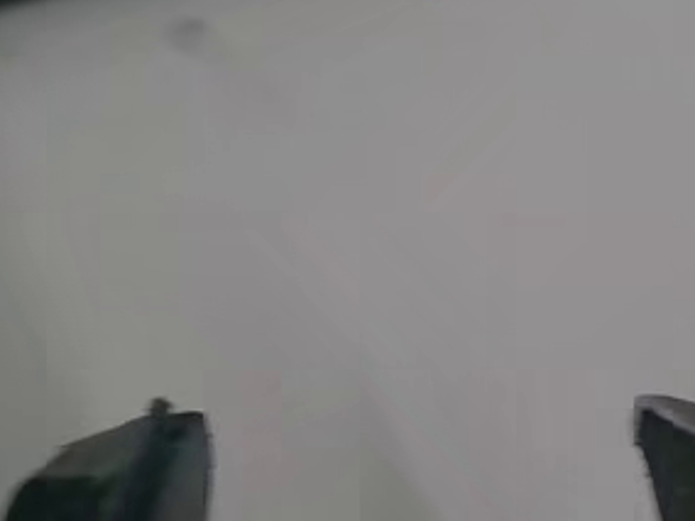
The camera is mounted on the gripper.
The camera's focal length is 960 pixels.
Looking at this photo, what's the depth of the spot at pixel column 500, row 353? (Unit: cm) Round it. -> It's 17 cm away.
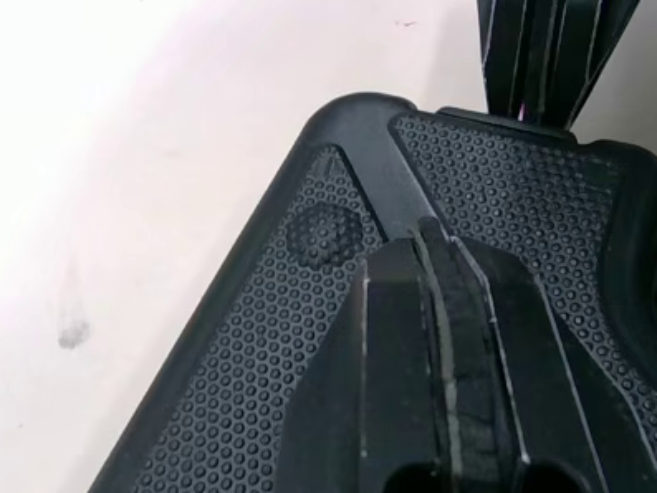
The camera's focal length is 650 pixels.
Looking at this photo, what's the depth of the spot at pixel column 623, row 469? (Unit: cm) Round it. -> It's 5 cm away.
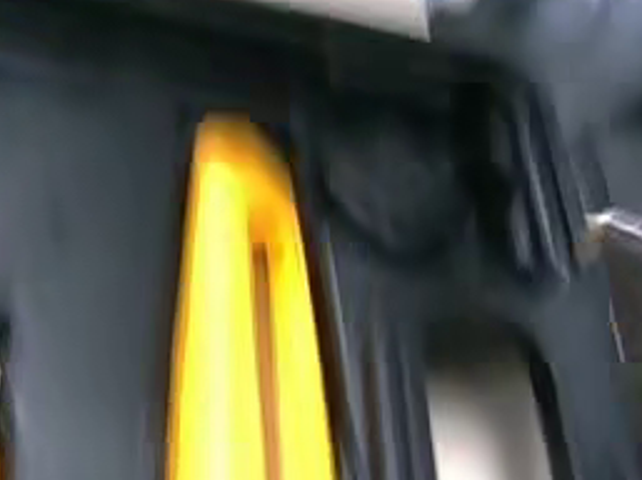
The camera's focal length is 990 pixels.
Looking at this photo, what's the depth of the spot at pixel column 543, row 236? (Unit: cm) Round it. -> It's 20 cm away.
